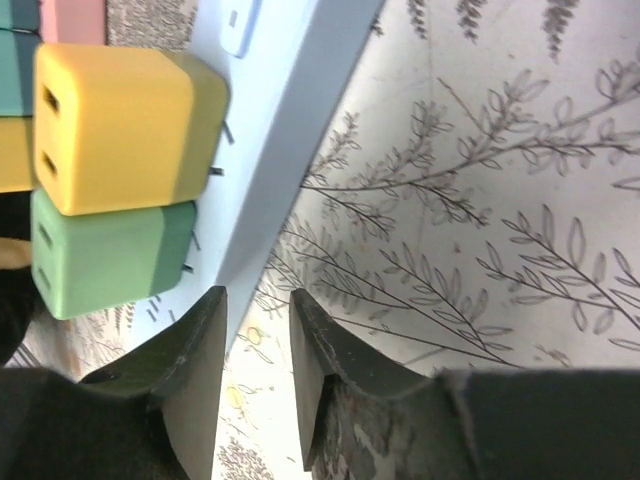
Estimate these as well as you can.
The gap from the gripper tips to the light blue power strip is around 8.0cm.
